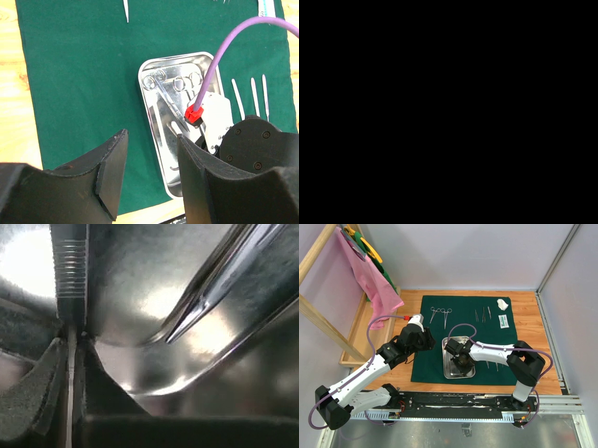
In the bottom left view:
Is the thin steel strip located at <71, 272> nearer the camera than point <151, 352>, or is it the reverse? Reply in plain English.

The thin steel strip located at <71, 272> is in front.

Tell me the distance from the camera to point <290, 409>. Reply in plain English.

Point <290, 409> sits about 0.123 m away.

the depth at point <212, 380>? Reply in plain English.

It's 0.155 m away.

How much extra distance from the camera does point <202, 323> have compared with point <22, 391>? Reply in plain English.

Roughly 0.045 m.

depth from camera for point <220, 359>
Reply in plain English.

That's 0.151 m.

Work out how far point <111, 357> is from the camera's viewpoint. Reply in plain English.

0.149 m, roughly.

Straight-line distance, point <151, 352> to the thin steel strip located at <71, 272>? Reply in plain English.

~0.047 m

